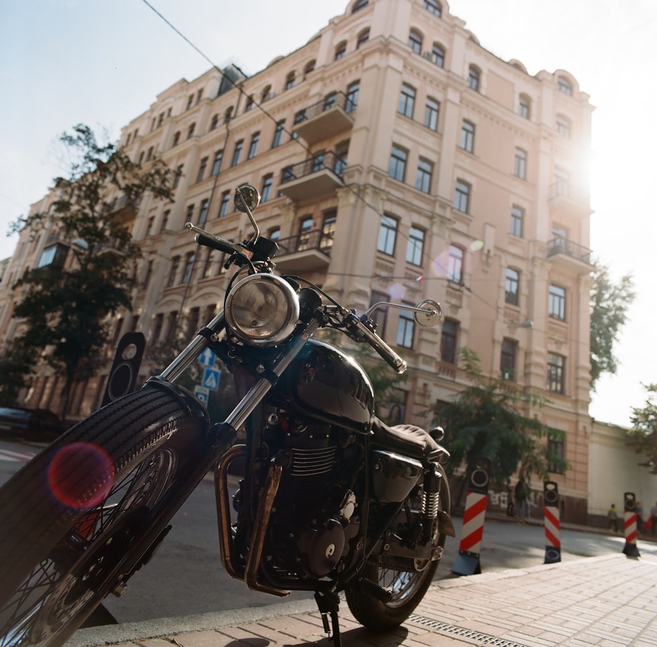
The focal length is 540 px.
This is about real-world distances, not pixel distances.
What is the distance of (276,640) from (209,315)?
70.7ft

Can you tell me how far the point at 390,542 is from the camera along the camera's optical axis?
276 cm

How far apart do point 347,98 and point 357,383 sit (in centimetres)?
2200

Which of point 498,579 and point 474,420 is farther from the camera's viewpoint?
point 474,420

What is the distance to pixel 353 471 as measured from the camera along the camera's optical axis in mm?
2400

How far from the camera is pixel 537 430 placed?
1677cm

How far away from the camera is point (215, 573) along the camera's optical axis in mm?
4344

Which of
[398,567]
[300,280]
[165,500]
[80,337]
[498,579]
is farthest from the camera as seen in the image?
[80,337]

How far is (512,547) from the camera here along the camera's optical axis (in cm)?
941

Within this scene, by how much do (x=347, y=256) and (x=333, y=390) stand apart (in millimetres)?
17207

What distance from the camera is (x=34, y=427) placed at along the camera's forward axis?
19.1 metres

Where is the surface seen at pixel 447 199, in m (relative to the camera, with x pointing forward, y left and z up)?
(21.83, -4.84, 5.06)

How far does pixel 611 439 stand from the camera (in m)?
25.2

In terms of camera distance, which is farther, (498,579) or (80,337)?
(80,337)

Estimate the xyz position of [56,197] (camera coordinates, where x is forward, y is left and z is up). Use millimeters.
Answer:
(46406, 23609, 10936)

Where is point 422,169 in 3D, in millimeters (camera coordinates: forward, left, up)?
(21906, -3831, 6291)

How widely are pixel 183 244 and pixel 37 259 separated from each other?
2439cm

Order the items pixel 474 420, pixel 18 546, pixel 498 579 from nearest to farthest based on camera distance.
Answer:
1. pixel 18 546
2. pixel 498 579
3. pixel 474 420

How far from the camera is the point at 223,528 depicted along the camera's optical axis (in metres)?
2.02

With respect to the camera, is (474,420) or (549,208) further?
(549,208)

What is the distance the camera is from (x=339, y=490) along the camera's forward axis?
2248 mm

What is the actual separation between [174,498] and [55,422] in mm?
21048

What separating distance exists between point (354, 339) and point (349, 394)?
43cm
